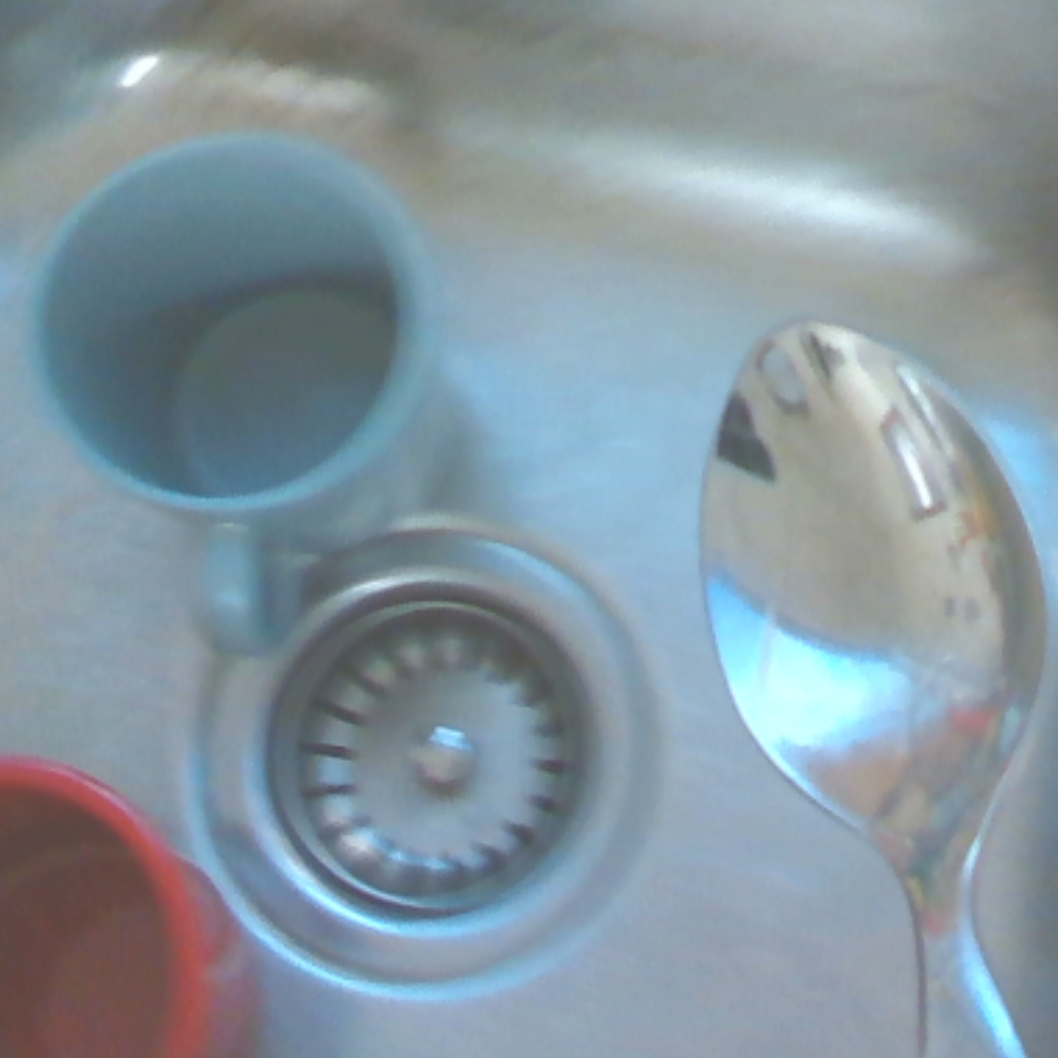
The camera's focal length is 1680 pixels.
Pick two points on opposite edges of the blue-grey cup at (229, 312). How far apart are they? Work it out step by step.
Physical span ≈ 10.5 cm
Endpoints: (128, 169), (381, 525)
Span in pixels = √((381 - 128)² + (525 - 169)²) = 437 px
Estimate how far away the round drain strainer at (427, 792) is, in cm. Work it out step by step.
Physical span ≈ 7.8 cm
Endpoints: (427, 599), (427, 911)
Span in pixels = 911 - 599 = 312 px
Distance from the camera = focal length × physical span / span in pixels = 1680 × 7.8 / 312 = 42.0 cm
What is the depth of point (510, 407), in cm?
45.6
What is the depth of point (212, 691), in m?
0.44
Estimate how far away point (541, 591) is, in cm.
44.3
